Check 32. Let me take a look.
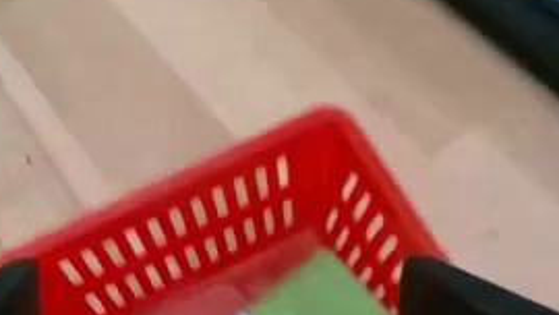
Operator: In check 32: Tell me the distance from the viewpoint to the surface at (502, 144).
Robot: I'd estimate 10.1in.
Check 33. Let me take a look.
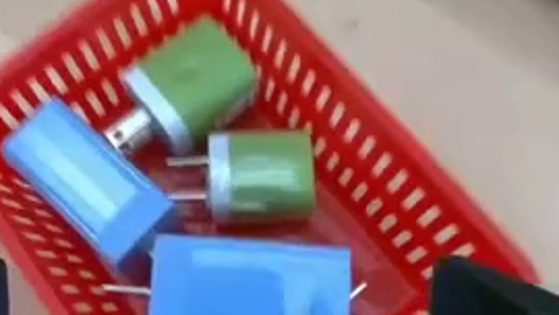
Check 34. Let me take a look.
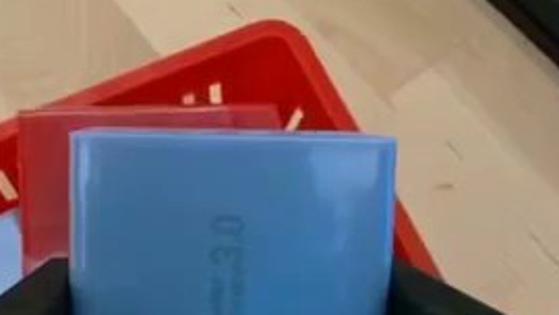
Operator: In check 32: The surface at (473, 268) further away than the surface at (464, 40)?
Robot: Nope
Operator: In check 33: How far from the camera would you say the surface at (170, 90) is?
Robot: Roughly 9.0in from the viewpoint.
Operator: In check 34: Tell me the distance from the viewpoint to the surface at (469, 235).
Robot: It's roughly 8.2in from the lens.
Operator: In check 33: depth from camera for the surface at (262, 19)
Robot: Maybe 8.9in.
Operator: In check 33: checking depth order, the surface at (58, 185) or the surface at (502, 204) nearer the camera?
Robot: The surface at (58, 185), I think.
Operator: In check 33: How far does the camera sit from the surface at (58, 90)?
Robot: It's about 8.9in away.
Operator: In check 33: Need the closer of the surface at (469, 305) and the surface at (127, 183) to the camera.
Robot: It looks like the surface at (469, 305) is nearer.
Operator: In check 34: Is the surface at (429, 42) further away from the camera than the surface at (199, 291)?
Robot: Yep
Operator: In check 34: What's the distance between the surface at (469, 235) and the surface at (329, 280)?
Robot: It's about 4.9in.
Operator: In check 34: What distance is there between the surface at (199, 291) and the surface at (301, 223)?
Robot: They're about 0.6in apart.
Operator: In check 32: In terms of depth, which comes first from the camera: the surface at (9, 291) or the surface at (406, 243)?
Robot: It's the surface at (9, 291).
